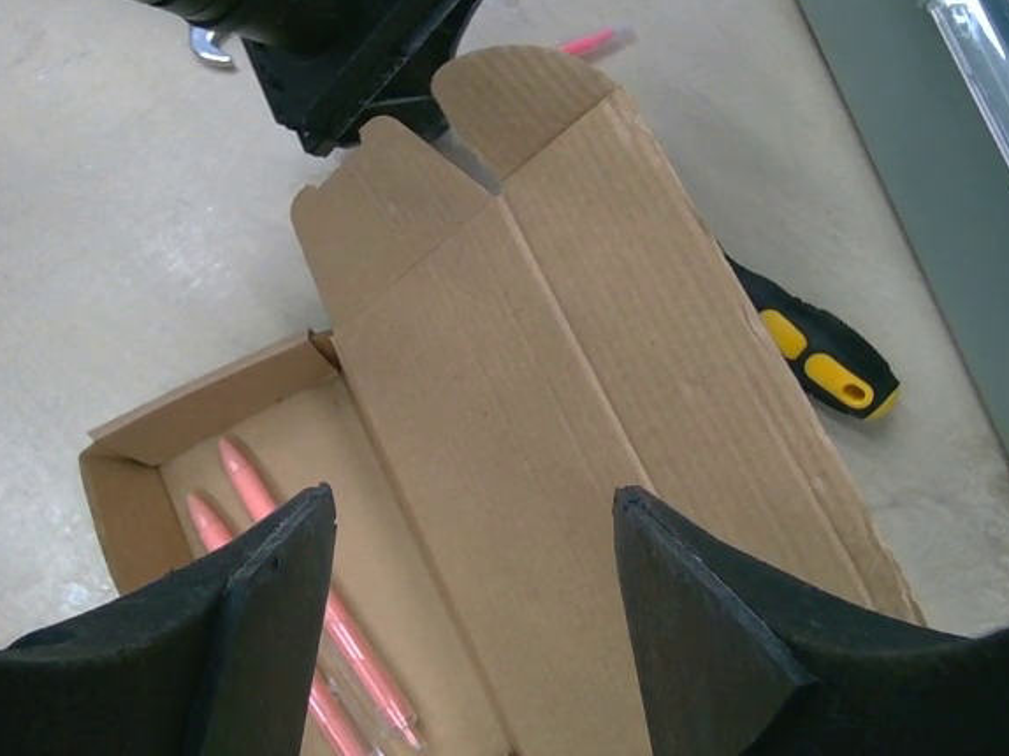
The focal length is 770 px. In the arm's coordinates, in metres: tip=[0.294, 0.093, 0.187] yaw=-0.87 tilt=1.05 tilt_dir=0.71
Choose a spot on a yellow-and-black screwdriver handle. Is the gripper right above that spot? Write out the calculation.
Yellow-and-black screwdriver handle: at (841, 370)
Spot straight below the gripper: (487, 498)
Offset right in the picture ~ 0.139 m
Offset up in the picture ~ 0.050 m
Picture right, in the arm's axes = (cos(yaw), sin(yaw)) = (cos(-0.87), sin(-0.87)) = (0.645, -0.764)
Picture up, in the arm's axes = (-sin(yaw), cos(yaw)) = (0.764, 0.645)
Move = offset right * picture right + offset up * picture up = 0.139 * (0.645, -0.764) + 0.050 * (0.764, 0.645) = (0.128, -0.074) m
Goal = tip + move = (0.294, 0.093) + (0.128, -0.074) = (0.422, 0.019) m
Distance to move = sqrt(0.128**2 + (-0.074)**2) = 0.148 m
Lined up (within 0.02 m)? 0.148 >= 0.02, so no
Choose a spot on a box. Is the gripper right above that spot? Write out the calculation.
Box: at (545, 368)
Spot straight below the gripper: (487, 498)
Offset right in the picture ~ 0.018 m
Offset up in the picture ~ 0.037 m
Picture right, in the arm's axes = (cos(yaw), sin(yaw)) = (cos(-0.87), sin(-0.87)) = (0.645, -0.764)
Picture up, in the arm's axes = (-sin(yaw), cos(yaw)) = (0.764, 0.645)
Move = offset right * picture right + offset up * picture up = 0.018 * (0.645, -0.764) + 0.037 * (0.764, 0.645) = (0.040, 0.010) m
Goal = tip + move = (0.294, 0.093) + (0.040, 0.010) = (0.334, 0.103) m
Distance to move = sqrt(0.040**2 + 0.010**2) = 0.041 m
Lined up (within 0.02 m)? 0.041 >= 0.02, so no
